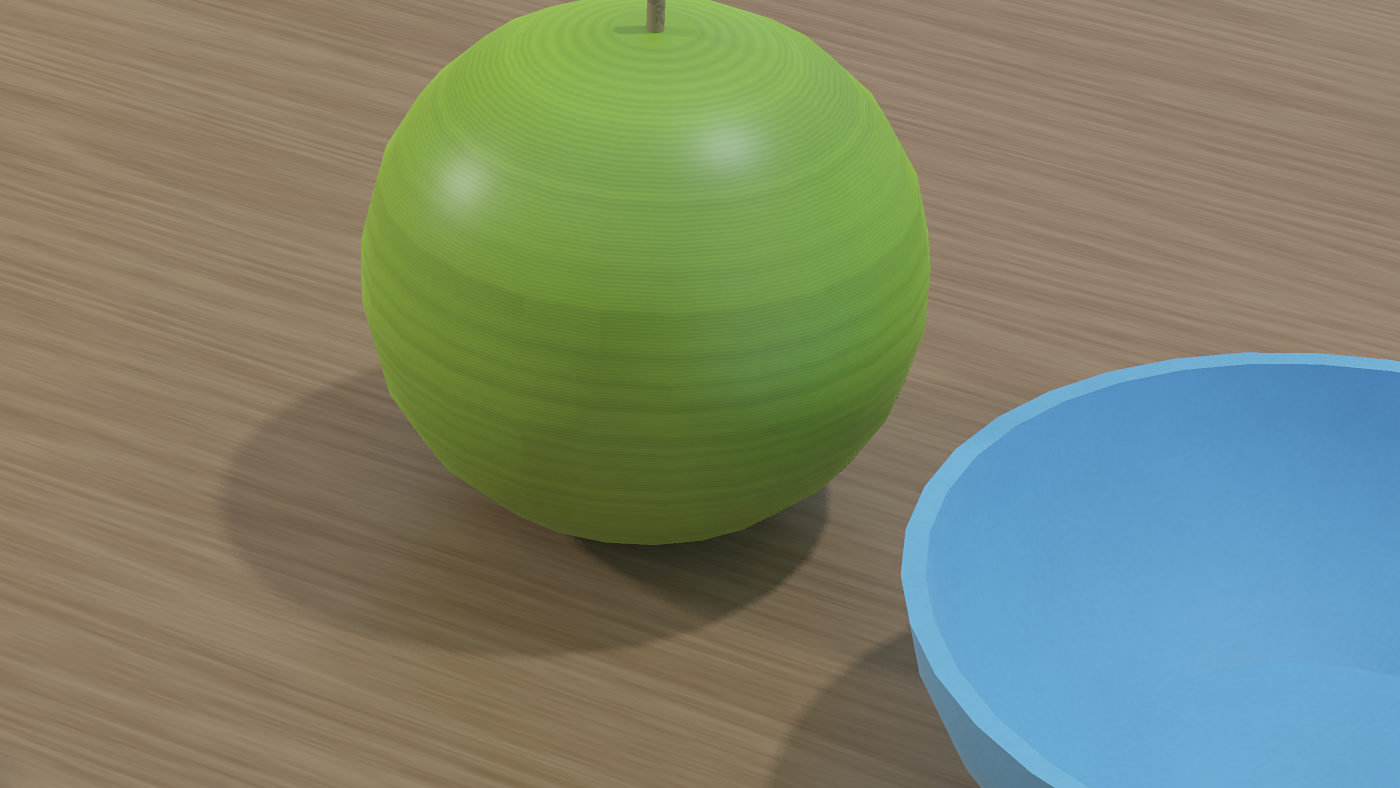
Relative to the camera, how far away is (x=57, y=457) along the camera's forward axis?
1.570 ft

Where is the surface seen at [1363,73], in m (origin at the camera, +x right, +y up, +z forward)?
(0.124, 0.060, 0.608)

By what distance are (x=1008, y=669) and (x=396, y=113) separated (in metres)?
0.203

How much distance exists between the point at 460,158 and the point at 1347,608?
0.443ft

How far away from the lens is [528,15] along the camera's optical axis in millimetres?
455

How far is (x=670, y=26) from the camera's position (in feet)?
1.446

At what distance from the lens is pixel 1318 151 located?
0.580 m

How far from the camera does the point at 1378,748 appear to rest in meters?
0.425

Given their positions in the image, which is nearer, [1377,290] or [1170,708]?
[1170,708]

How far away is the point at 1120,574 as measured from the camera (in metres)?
0.439

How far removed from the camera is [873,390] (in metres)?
0.441

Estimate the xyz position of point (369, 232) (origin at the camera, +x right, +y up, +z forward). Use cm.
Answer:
(-4.6, 2.2, 44.8)

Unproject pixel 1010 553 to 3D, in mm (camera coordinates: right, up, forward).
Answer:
(41, -21, 428)

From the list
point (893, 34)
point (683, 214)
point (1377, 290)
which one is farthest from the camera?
point (893, 34)

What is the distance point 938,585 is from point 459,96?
9.4 centimetres

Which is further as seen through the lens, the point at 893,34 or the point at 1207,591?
the point at 893,34

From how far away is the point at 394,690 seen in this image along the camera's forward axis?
1.423 feet

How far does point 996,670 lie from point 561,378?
6.8cm

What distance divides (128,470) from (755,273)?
0.109m

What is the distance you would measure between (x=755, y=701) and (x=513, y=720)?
33mm

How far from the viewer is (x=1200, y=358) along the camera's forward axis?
444 millimetres

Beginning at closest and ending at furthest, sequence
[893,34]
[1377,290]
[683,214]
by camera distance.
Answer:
[683,214] → [1377,290] → [893,34]

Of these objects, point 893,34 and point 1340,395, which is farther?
point 893,34
